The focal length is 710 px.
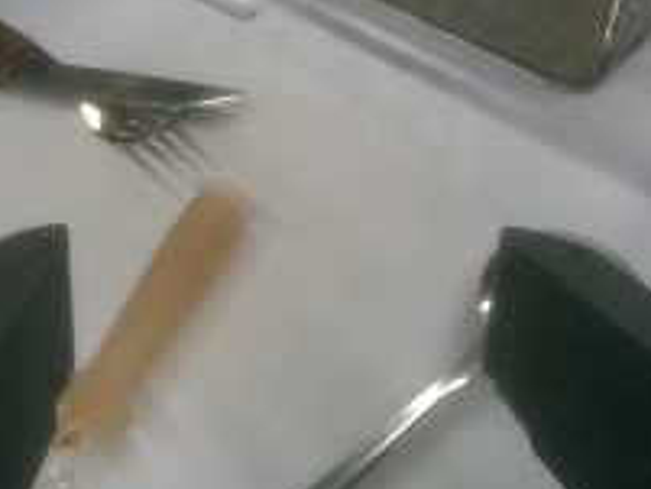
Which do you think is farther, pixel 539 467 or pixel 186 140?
pixel 186 140

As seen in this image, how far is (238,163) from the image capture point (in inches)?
9.44

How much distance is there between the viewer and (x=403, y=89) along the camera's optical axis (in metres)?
0.256

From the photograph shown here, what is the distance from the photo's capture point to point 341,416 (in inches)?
7.31

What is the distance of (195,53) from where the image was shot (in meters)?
0.277

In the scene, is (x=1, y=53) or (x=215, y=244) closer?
(x=215, y=244)

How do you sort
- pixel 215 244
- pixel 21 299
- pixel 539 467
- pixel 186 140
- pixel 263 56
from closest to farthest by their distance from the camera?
pixel 21 299, pixel 539 467, pixel 215 244, pixel 186 140, pixel 263 56

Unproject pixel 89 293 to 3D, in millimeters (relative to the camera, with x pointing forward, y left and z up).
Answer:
(212, 74, -15)

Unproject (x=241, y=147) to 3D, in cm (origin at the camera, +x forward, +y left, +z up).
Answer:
(24.5, 3.0, 3.4)

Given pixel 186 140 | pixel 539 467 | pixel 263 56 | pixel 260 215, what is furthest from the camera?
pixel 263 56

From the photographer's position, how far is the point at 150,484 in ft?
0.578

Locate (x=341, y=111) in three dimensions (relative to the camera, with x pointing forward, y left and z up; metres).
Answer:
(0.252, -0.005, 0.047)

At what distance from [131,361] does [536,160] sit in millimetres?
139

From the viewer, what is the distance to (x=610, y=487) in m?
0.080

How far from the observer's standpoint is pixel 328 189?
23.1 cm

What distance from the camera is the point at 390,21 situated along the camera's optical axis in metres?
0.279

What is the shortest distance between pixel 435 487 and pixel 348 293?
0.191 ft

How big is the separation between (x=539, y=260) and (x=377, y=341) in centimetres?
10.9

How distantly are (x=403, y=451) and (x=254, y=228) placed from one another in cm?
8.2

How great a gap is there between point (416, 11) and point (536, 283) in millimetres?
204

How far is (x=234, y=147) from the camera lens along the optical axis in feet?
0.803

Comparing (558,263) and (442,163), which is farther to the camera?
(442,163)

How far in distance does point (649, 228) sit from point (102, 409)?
0.526ft
